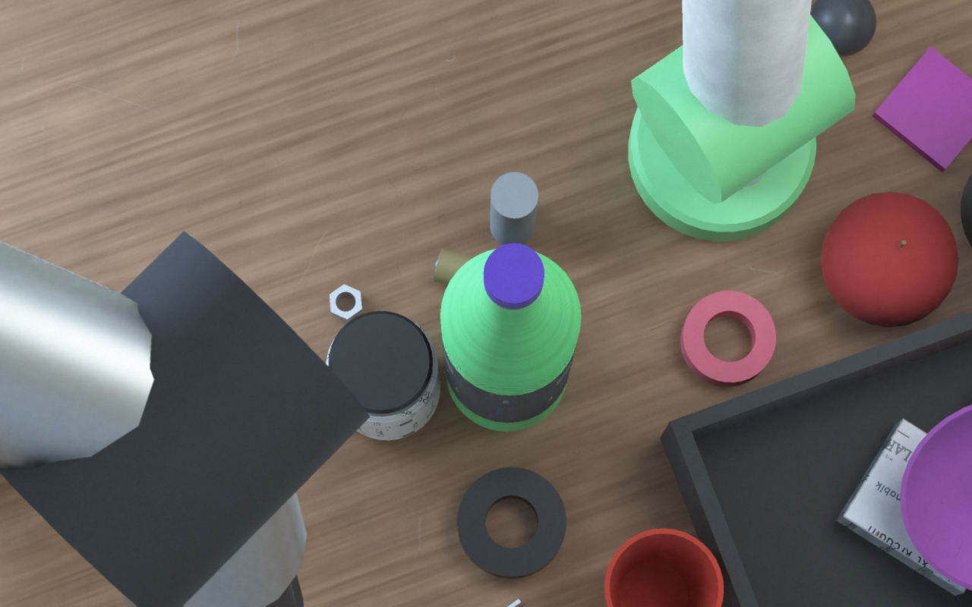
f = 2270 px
At what distance from the camera does the surface at (771, 466) appear? [centimetres] Leave out the unit. -> 139
Give me the depth of the bottle @ (509, 337). [centimetres] Leave out the unit. -> 118
Estimate the camera's range to the surface at (834, 20). [centimetres] Leave out the unit. -> 141
Tell me: the surface at (706, 570) or the surface at (52, 518), which is nearer the camera? -> surface at (52, 518)
